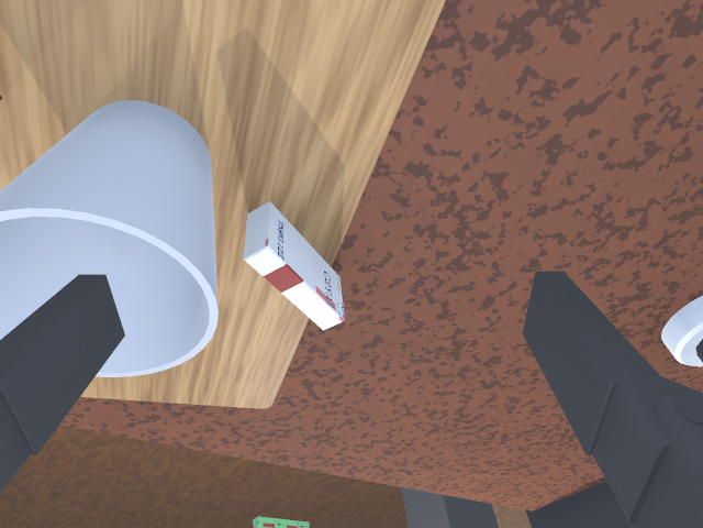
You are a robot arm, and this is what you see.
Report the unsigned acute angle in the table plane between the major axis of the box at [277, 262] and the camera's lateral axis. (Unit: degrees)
60
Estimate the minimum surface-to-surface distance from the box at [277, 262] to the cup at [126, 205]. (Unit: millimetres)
21
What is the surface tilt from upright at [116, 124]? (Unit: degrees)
8
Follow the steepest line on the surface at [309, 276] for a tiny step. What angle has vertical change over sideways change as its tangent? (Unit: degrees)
89
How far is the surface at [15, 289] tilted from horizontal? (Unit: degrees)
82
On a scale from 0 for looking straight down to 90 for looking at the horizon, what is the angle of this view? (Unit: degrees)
45
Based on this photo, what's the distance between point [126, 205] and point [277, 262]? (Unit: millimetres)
96
